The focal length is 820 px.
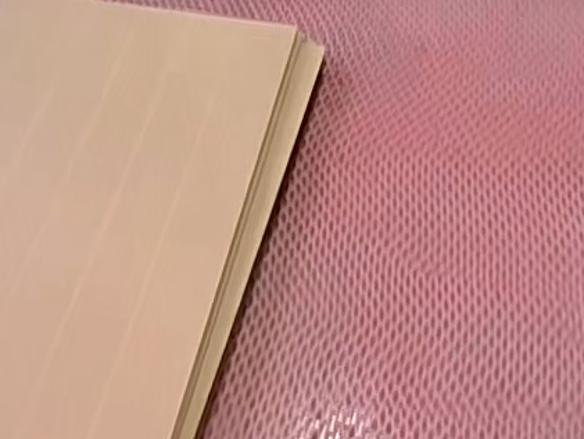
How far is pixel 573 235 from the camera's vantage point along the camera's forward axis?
0.453m

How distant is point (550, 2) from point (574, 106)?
0.088 m

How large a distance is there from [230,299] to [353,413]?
8.1 cm

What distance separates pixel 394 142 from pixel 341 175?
4.2 centimetres

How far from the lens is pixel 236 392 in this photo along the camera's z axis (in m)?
0.400

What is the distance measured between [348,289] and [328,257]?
0.071ft

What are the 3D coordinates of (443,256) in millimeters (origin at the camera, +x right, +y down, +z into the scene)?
(82, 20, 451)

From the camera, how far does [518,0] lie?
1.806ft

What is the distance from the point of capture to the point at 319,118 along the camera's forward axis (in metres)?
0.495

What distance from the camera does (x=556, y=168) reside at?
0.479 meters

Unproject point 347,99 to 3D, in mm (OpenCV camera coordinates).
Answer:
(33, -74, 506)

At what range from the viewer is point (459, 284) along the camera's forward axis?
0.440m

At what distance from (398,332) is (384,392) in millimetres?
35

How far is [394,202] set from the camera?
46.9cm

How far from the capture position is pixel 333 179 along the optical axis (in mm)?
473

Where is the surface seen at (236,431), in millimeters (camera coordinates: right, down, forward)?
(-27, 101, 389)

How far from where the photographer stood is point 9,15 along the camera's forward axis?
50.1cm

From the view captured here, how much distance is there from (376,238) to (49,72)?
21.9 cm
